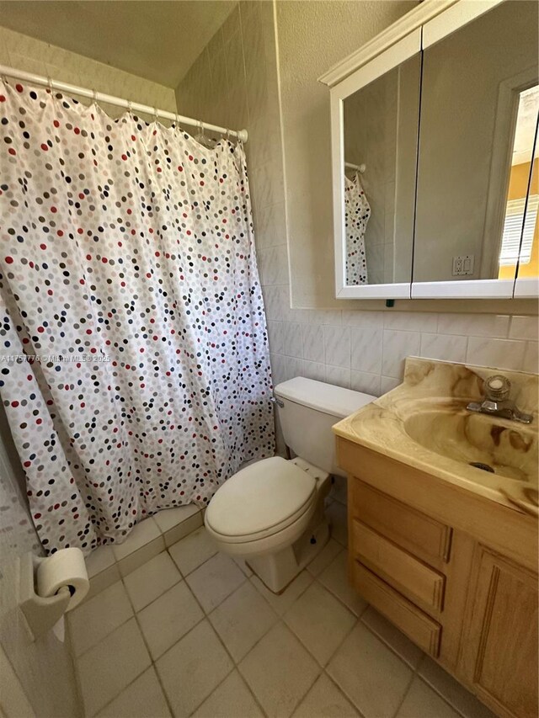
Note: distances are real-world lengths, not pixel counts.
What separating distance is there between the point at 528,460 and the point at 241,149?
66.3 inches

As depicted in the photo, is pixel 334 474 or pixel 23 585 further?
pixel 334 474

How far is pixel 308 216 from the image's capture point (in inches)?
50.6

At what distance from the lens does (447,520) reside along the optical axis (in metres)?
0.65

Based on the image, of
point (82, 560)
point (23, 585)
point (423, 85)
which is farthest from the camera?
point (423, 85)

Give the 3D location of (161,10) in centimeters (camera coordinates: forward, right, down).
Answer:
(130, -48, -155)

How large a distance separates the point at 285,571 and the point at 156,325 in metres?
1.18

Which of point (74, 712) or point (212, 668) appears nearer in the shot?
point (74, 712)

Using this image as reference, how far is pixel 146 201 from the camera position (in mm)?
1226

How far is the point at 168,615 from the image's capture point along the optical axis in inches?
45.4

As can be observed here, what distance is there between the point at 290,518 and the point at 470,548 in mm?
562

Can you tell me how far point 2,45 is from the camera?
4.51ft

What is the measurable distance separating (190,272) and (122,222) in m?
0.33

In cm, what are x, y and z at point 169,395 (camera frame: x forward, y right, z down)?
(140, -48, 17)

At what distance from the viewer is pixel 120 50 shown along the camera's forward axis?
1.51 meters

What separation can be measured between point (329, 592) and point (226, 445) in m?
0.81

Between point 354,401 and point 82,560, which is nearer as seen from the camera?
point 82,560

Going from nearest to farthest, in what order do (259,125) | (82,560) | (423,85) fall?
(82,560) < (423,85) < (259,125)

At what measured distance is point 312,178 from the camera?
1230 millimetres

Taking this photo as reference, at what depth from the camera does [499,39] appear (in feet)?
2.43

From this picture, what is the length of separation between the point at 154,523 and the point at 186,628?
0.50 m

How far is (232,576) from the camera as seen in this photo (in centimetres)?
128

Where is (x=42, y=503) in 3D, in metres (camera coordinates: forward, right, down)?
(1.15, -0.89, 0.57)
